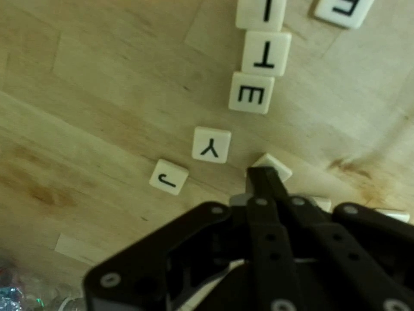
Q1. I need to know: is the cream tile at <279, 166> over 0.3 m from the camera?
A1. No.

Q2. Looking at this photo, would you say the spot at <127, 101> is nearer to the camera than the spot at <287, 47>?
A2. No.

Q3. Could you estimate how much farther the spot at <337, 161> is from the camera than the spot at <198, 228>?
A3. About 0.059 m.

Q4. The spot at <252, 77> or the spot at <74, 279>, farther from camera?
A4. The spot at <74, 279>.

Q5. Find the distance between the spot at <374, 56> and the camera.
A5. About 0.136 m.

